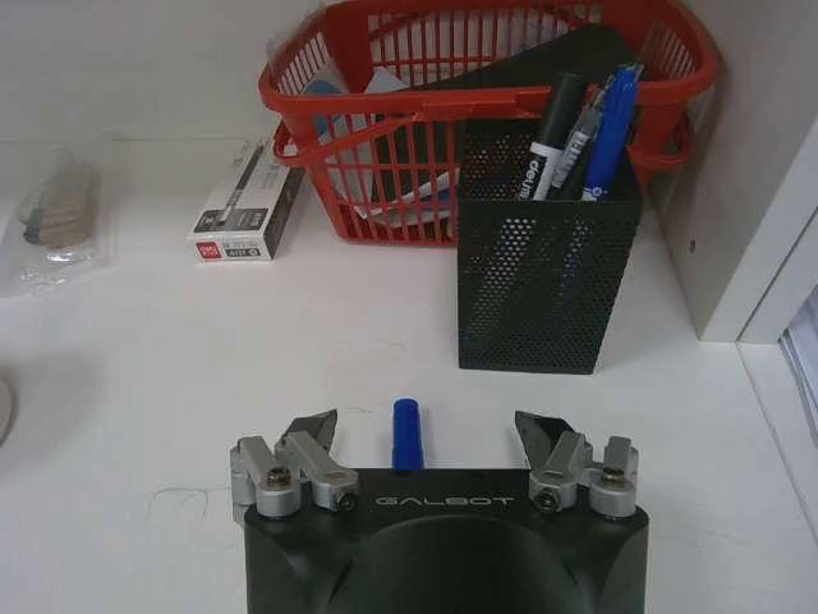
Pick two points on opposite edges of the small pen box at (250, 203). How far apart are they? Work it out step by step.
Actual size ≈ 6.2 cm
Edge pixels: (215, 190), (288, 218)
Size in the image = √((288 - 215)² + (218 - 190)²) = 78 px
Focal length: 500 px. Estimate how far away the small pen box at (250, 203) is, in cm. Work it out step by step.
Depth = focal length × actual size / size in the image = 500 × 6.2 / 78 = 39.7 cm
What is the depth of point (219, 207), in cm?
37.1
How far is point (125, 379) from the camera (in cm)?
29.3
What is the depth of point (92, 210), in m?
0.41
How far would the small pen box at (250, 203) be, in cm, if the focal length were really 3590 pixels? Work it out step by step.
Depth = focal length × actual size / size in the image = 3590 × 6.2 / 78 = 285.4 cm
